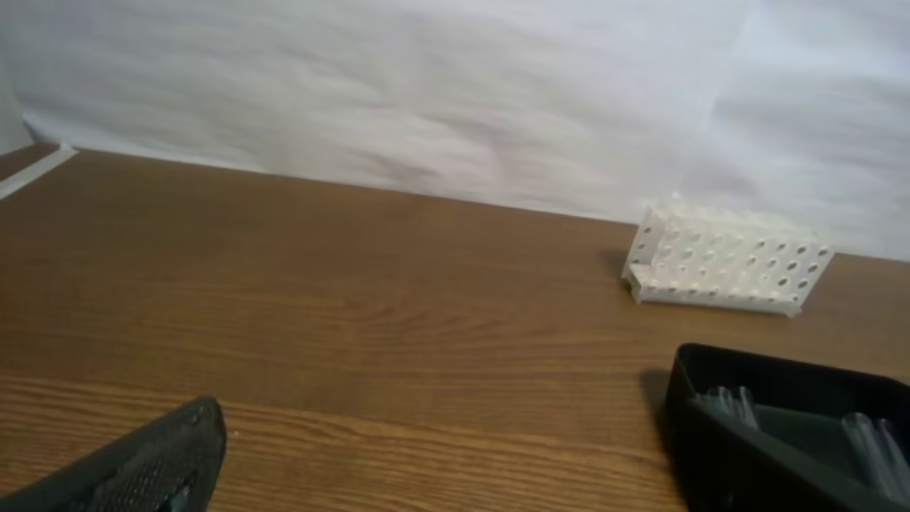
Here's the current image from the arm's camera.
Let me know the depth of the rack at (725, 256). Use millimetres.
about 448mm
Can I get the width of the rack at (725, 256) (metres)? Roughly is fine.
about 0.10m
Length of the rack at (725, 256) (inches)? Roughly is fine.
about 7in
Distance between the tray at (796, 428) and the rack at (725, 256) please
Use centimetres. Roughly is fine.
about 17cm
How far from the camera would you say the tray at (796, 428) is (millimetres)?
about 342mm
